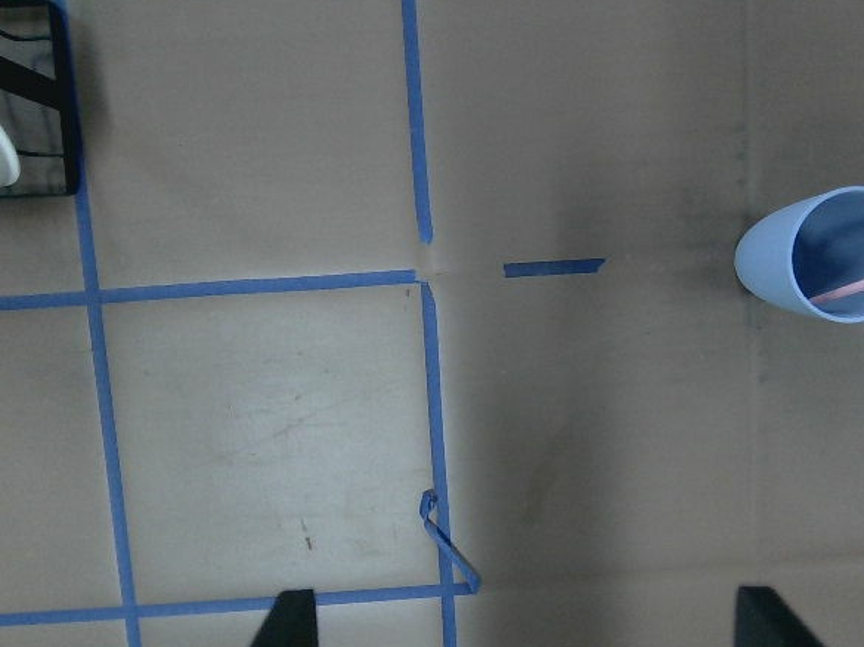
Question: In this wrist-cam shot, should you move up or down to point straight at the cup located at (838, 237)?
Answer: up

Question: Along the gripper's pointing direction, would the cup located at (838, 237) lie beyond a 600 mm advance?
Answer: nope

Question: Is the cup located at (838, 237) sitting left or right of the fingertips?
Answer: right

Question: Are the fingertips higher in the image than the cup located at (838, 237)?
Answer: nope

